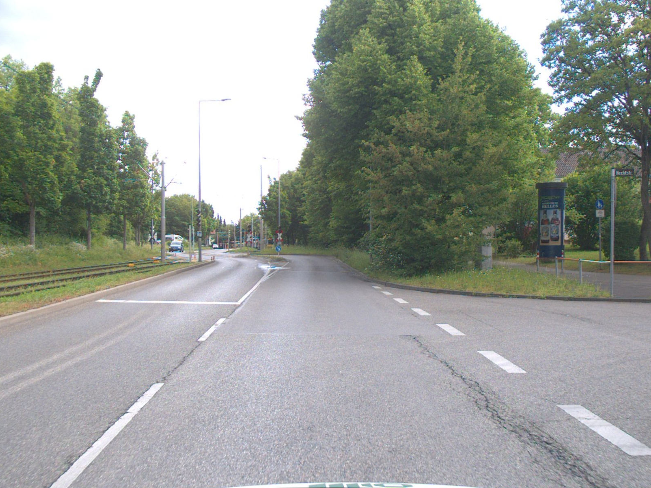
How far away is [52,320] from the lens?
1274 cm

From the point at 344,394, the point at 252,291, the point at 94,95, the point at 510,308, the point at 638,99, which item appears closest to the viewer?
the point at 344,394

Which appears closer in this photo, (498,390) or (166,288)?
(498,390)

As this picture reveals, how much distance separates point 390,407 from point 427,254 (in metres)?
20.1

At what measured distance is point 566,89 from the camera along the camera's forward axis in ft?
88.5

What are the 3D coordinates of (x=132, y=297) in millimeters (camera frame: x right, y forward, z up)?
(-5177, 17625, -1370)

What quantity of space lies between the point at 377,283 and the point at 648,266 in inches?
461

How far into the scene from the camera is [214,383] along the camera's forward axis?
23.6ft

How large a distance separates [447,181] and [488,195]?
8.33 feet

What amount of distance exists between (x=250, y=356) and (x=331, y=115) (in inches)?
957

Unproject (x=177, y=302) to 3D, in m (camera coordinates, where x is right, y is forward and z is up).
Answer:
(-3.69, 16.38, -1.40)

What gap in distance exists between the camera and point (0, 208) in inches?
1769

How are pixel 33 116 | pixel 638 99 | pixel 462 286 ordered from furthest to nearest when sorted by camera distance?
pixel 33 116 > pixel 638 99 > pixel 462 286

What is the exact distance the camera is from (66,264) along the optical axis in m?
40.0

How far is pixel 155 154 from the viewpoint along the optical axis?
68.9 meters

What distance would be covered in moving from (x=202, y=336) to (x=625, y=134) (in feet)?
81.8

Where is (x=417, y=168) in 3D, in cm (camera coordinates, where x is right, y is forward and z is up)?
(368, 2634, 288)

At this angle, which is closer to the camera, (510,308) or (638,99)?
(510,308)

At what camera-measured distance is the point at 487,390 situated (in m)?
6.89

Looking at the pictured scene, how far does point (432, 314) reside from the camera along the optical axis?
13934mm

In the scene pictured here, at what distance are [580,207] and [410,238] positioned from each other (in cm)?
2887

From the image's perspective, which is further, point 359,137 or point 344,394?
point 359,137

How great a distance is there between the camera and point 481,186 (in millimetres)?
24391
